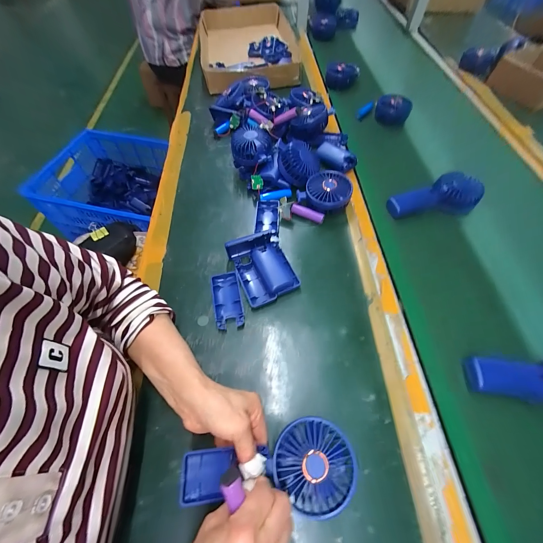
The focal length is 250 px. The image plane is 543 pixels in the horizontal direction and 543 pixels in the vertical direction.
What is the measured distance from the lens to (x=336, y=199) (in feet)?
1.537

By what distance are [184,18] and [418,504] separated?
1749 millimetres

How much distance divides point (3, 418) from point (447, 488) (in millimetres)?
418

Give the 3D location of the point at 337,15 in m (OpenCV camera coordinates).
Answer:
(0.263, -1.023, 1.009)

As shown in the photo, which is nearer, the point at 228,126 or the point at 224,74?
the point at 228,126

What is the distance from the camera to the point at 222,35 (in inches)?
42.53

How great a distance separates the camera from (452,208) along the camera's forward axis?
493 millimetres

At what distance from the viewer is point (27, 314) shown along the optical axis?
0.632 ft

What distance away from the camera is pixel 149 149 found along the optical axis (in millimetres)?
1263

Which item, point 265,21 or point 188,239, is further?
point 265,21

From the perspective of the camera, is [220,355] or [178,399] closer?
[178,399]

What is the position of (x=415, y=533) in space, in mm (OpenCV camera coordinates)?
(152, 277, 267)

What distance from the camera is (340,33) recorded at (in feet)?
3.124

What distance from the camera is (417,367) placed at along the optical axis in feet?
1.137

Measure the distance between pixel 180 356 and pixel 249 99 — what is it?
0.625 m

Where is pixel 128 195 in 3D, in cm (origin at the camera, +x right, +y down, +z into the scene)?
(-73.4, -39.3, 129.7)

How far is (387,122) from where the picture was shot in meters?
0.689

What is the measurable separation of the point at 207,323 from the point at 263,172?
31.7cm

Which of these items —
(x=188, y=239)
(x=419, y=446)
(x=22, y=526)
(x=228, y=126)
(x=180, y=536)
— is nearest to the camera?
(x=22, y=526)

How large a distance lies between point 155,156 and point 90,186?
1.267 ft

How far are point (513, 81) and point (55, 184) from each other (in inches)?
73.12

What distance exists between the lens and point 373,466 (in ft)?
0.969

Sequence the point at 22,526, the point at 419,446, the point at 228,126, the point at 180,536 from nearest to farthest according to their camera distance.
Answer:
1. the point at 22,526
2. the point at 180,536
3. the point at 419,446
4. the point at 228,126
